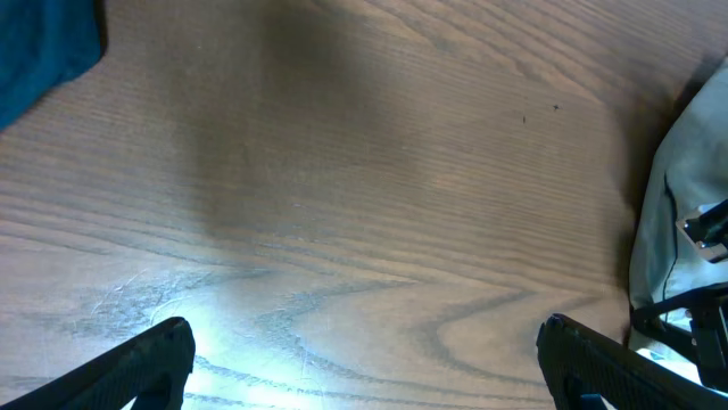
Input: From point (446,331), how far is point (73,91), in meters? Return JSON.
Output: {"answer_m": 0.288}
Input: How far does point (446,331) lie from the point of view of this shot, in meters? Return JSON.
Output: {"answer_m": 0.283}
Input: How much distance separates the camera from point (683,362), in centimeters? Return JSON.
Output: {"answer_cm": 32.2}
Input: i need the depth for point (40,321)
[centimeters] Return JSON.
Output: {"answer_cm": 19.9}
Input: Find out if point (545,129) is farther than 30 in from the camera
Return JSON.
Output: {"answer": false}
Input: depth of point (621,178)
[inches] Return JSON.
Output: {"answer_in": 13.8}
